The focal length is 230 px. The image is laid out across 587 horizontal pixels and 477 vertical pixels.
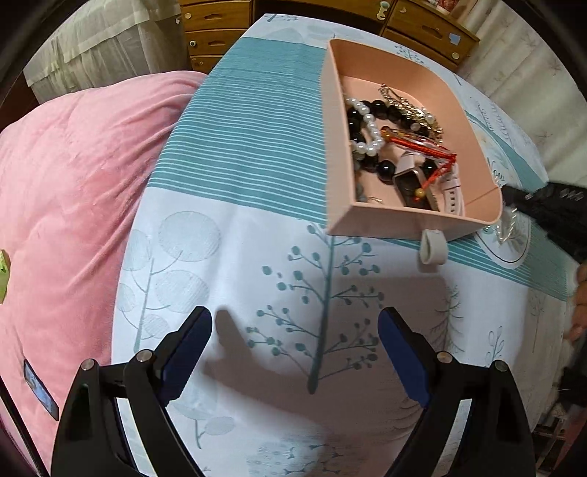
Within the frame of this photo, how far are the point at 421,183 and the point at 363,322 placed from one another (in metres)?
0.095

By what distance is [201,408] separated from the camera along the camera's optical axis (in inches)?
4.31

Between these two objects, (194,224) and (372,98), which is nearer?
(194,224)

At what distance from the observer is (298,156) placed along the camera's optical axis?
0.151m

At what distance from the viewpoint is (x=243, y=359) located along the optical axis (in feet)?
0.394

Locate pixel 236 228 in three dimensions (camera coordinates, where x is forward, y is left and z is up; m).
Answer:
(0.136, 0.035, 0.013)

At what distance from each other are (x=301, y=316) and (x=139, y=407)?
0.330 feet

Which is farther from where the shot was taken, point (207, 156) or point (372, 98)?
point (372, 98)

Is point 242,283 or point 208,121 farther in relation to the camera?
point 208,121

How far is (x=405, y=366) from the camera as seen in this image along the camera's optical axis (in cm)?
7.6

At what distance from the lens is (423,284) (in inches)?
5.54

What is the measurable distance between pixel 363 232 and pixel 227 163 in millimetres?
102

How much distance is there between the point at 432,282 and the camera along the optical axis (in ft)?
0.466

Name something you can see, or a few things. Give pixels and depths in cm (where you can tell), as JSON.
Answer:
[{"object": "pink blanket", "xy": [73, 184]}, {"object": "pink tray", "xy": [389, 224], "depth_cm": 11.6}]

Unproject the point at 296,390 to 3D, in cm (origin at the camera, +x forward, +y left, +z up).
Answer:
(11.9, -0.3, -8.7)

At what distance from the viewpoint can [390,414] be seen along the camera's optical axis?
119 mm

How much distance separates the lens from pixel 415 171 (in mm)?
121

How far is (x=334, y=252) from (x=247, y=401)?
0.358 ft
